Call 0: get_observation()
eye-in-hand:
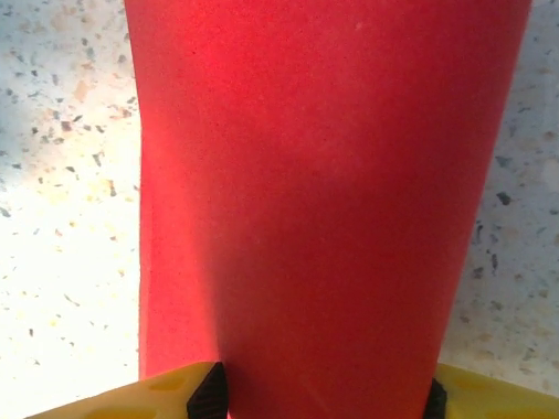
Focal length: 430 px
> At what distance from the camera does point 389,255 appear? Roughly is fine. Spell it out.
seven centimetres
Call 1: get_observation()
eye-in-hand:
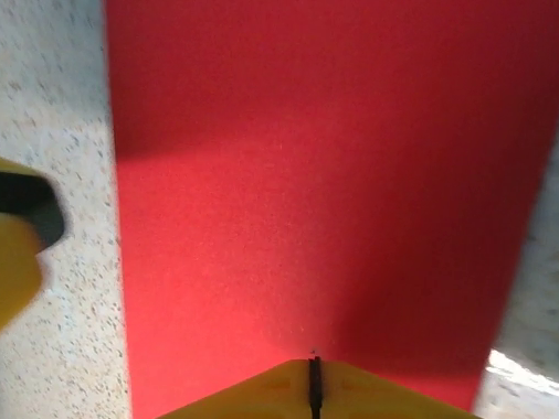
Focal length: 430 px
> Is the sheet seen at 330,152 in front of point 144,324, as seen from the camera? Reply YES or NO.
YES
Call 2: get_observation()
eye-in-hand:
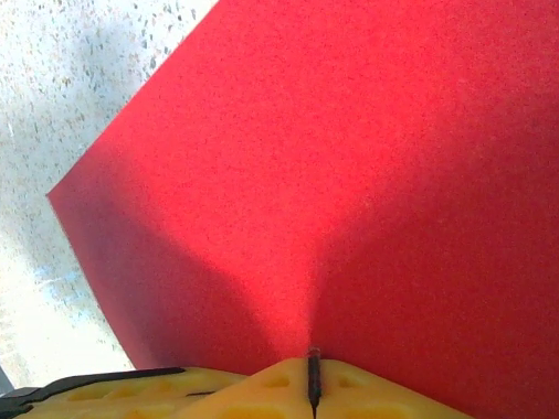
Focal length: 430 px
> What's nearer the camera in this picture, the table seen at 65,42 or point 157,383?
point 157,383
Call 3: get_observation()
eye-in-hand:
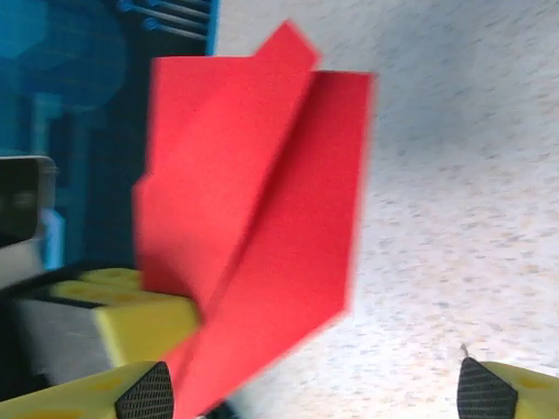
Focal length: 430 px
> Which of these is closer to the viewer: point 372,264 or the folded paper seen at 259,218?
the folded paper seen at 259,218
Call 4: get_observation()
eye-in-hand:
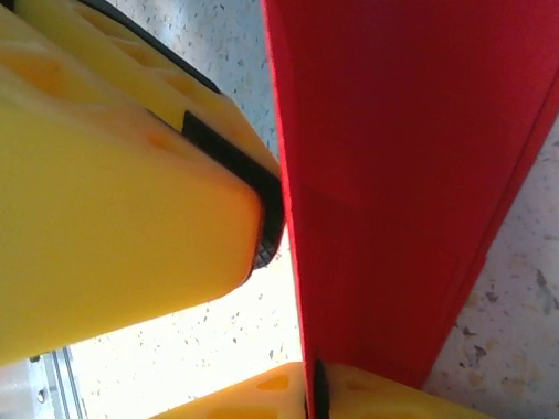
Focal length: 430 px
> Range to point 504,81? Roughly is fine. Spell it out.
seven centimetres
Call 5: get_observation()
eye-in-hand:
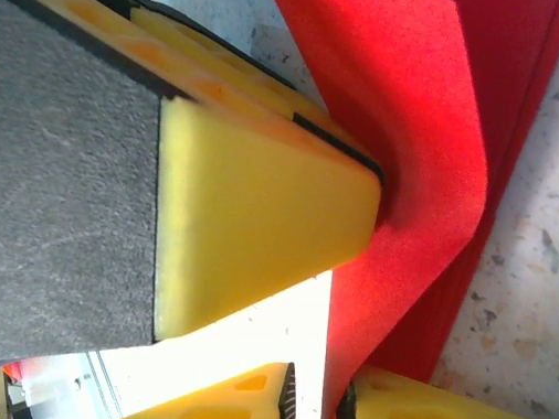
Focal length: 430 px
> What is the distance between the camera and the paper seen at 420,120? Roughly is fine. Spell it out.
seven centimetres
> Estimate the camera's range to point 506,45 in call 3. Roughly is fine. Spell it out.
twenty-six centimetres
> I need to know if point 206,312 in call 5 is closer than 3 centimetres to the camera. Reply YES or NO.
NO
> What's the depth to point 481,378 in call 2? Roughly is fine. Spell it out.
seven centimetres
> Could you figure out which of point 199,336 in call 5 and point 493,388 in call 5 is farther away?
point 199,336 in call 5
